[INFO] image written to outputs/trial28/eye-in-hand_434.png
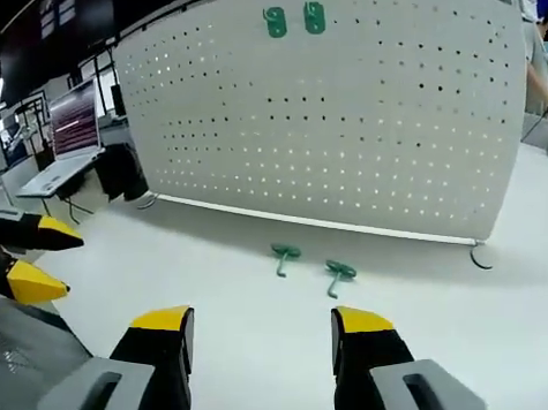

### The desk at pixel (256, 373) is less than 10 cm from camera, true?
No

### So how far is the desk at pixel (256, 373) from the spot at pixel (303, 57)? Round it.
Estimated: 37 cm.

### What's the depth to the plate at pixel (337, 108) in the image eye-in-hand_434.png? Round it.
It's roughly 29 cm from the lens.

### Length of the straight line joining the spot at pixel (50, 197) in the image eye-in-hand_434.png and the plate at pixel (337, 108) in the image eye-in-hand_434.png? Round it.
About 67 cm.

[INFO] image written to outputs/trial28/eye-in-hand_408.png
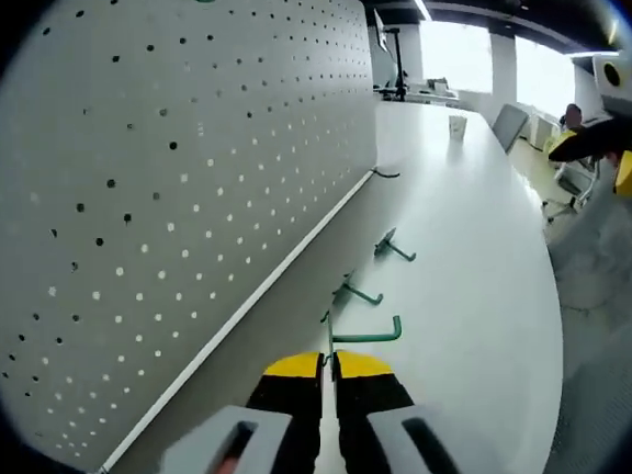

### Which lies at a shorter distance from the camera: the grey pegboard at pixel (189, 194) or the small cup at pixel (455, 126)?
The grey pegboard, by the look of it.

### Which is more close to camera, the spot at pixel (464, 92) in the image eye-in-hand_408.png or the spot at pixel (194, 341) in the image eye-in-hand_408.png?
Pretty sure it's the spot at pixel (194, 341) in the image eye-in-hand_408.png.

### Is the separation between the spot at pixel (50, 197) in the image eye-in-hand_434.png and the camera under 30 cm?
No

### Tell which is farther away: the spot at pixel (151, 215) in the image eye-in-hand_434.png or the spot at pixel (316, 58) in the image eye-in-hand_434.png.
The spot at pixel (151, 215) in the image eye-in-hand_434.png is farther.

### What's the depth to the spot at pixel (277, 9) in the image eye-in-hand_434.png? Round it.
Roughly 24 cm.

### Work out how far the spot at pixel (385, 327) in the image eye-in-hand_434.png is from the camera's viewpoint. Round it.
Somewhere near 8 cm.

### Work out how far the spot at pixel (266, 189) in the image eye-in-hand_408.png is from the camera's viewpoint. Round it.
About 22 cm.

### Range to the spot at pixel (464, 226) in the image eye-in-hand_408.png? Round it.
Roughly 29 cm.

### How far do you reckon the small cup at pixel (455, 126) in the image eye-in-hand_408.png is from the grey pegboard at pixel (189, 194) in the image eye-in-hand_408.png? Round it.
roughly 81 cm

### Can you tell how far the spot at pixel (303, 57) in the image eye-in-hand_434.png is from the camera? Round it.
27 cm from the camera.

